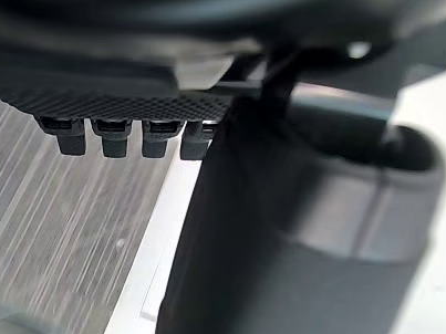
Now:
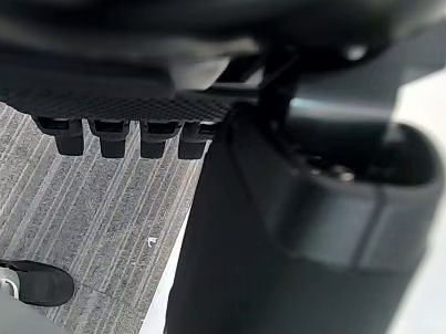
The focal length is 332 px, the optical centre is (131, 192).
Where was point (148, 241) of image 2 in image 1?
[117, 245]
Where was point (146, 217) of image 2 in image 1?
[115, 222]
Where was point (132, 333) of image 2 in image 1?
[101, 327]
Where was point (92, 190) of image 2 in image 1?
[67, 195]
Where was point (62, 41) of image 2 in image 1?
on the gripper
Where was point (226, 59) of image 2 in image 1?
on the gripper
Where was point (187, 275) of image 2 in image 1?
on the gripper
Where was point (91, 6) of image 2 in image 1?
on the gripper
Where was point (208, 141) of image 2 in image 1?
on the gripper
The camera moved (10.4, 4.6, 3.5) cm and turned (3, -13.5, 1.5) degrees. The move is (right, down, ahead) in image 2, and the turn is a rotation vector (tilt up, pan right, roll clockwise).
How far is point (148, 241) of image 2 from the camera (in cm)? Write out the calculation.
Match in image 1: (117, 245)
Lens distortion: small
With the camera's turn undone = (117, 245) rotated by (-3, 13.5, -1.5) degrees = (198, 264)
Disparity in x = 198 - 148 = 50 px
Pixels from centre = 198 - 131 = 67 px
Depth = (focal length · move right - pixels from centre · move ahead) / disparity = (332 · 10.4 - 67 · 3.5) / 50 = (3452.8 - 234.5) / 50 = 3218.3 / 50 = 64.4 cm
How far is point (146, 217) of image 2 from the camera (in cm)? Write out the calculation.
Match in image 1: (115, 222)
Lens distortion: small
With the camera's turn undone = (115, 222) rotated by (-3, 13.5, -1.5) degrees = (195, 240)
Disparity in x = 195 - 146 = 49 px
Pixels from centre = 195 - 131 = 64 px
Depth = (focal length · move right - pixels from centre · move ahead) / disparity = (332 · 10.4 - 64 · 3.5) / 49 = (3452.8 - 224) / 49 = 3228.8 / 49 = 65.9 cm
